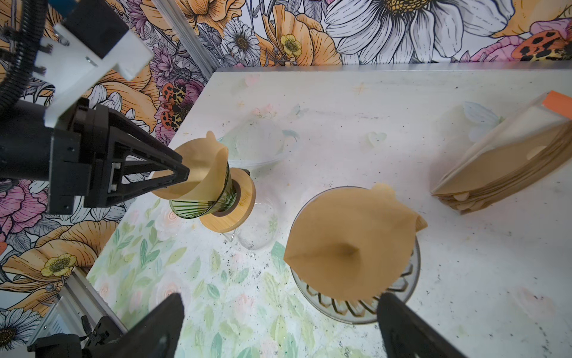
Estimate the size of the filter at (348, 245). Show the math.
True span ≈ 10.0 cm
Endpoints: (315, 290), (391, 188)
Span in pixels = √((391 - 315)² + (290 - 188)²) = 127 px
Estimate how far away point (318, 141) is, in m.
0.445
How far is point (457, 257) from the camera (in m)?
0.284
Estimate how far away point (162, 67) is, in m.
0.634
